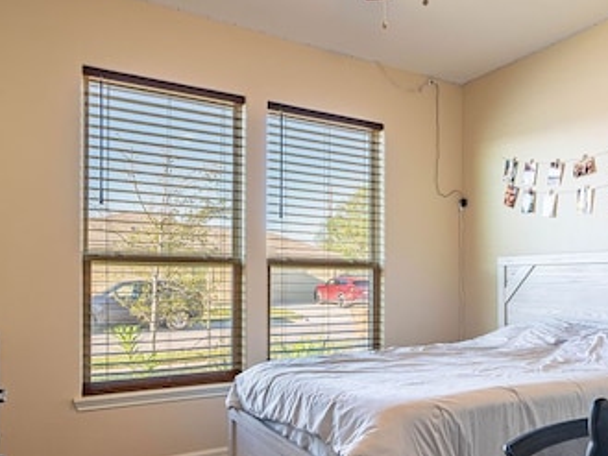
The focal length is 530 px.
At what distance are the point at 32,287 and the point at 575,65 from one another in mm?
3546

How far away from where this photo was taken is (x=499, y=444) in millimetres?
1769

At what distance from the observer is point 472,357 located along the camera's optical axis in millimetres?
2806

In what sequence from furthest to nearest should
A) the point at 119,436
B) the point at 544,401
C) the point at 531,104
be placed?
1. the point at 531,104
2. the point at 119,436
3. the point at 544,401

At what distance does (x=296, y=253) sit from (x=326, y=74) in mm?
1290

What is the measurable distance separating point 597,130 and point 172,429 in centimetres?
324

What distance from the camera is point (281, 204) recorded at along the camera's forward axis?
3736 mm

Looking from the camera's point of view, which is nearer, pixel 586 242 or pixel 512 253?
pixel 586 242

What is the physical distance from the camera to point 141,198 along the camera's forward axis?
134 inches

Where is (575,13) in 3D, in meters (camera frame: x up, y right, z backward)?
(1.32, 1.69, -3.20)

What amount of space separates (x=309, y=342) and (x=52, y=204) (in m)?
1.74

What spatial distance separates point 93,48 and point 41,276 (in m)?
1.30

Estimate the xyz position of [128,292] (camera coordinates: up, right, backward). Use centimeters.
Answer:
(-40, -100, -335)

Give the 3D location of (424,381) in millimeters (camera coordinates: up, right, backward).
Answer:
(-644, 506, -2125)

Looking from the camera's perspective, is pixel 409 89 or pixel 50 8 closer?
pixel 50 8

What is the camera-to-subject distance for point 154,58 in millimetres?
3500

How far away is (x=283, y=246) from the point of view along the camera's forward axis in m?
3.71

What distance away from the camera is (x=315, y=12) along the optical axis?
3425mm

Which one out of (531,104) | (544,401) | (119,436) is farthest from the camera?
(531,104)

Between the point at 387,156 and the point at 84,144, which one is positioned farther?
the point at 387,156

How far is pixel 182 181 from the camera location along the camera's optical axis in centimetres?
351

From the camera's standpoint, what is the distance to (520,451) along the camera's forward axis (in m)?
0.94

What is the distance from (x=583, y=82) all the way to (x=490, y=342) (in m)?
1.82
